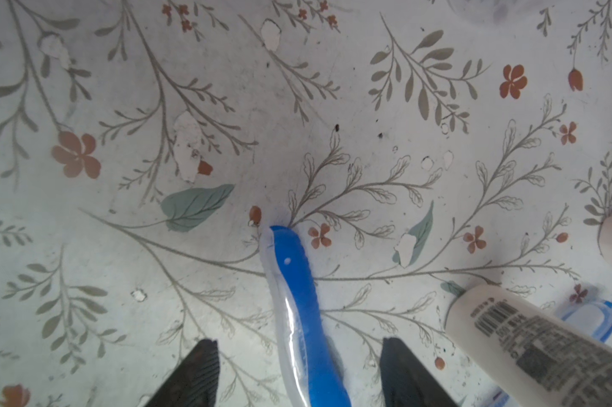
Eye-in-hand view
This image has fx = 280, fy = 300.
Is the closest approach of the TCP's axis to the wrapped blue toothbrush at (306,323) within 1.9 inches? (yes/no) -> yes
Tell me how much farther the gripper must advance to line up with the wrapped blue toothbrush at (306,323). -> 1.2 inches
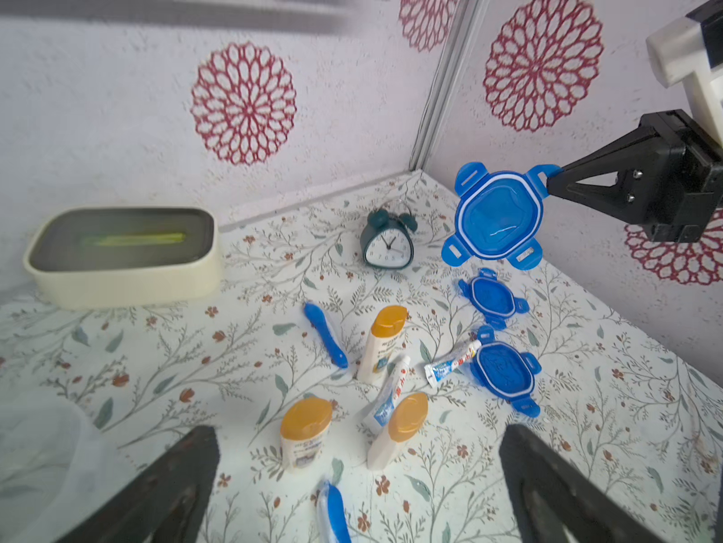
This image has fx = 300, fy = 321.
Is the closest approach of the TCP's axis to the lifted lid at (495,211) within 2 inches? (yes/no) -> no
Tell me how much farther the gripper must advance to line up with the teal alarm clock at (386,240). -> 15.4 inches
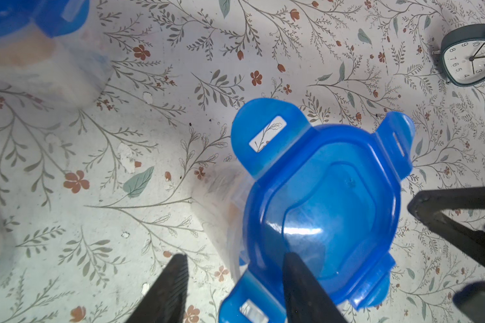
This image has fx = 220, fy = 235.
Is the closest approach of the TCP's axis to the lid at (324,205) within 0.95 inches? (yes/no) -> no
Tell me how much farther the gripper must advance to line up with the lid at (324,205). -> 0.6 inches
